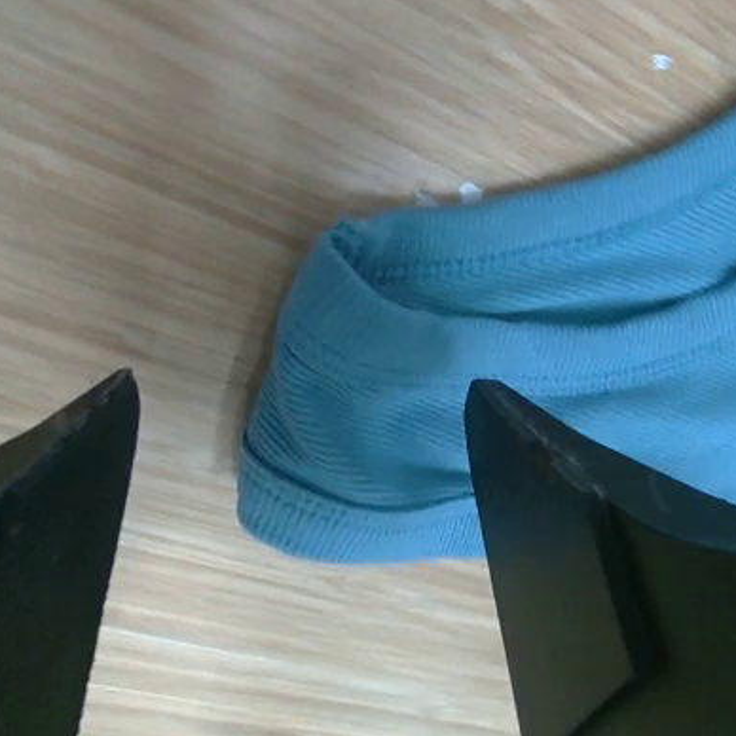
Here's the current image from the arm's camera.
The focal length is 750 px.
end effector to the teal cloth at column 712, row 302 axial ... 0.036m
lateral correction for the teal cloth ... right
